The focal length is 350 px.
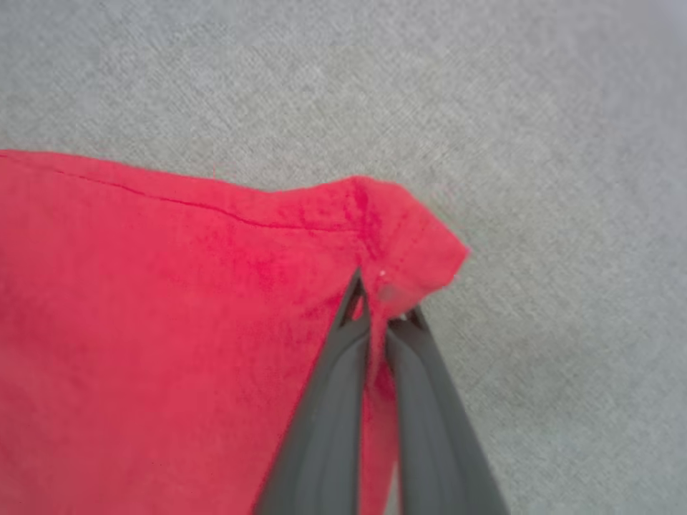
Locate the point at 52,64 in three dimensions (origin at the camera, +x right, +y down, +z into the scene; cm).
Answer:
(-13.0, -8.6, 16.0)

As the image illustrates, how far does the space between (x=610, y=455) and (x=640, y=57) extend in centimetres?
22.3

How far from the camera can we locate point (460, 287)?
165 mm

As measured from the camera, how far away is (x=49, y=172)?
159 mm

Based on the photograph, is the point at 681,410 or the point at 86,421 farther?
the point at 681,410

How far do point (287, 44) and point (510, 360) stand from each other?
0.607ft

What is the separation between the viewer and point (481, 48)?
0.170 metres

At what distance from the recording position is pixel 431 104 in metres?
0.167

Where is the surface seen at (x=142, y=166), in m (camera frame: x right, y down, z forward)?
(-0.089, -0.041, 0.161)

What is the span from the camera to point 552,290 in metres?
0.168

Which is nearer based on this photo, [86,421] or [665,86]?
[86,421]

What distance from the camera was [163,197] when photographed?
0.162 m

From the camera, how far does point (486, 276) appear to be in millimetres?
166

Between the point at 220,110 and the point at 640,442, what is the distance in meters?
0.273

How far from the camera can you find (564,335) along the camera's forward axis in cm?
16.9

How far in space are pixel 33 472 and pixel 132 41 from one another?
191 millimetres

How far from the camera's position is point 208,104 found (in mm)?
162

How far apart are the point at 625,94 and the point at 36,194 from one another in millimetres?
297

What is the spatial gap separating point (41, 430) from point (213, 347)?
0.266ft

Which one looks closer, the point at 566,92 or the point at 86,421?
the point at 86,421

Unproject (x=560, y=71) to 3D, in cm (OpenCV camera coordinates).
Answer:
(11.5, -9.9, 17.4)
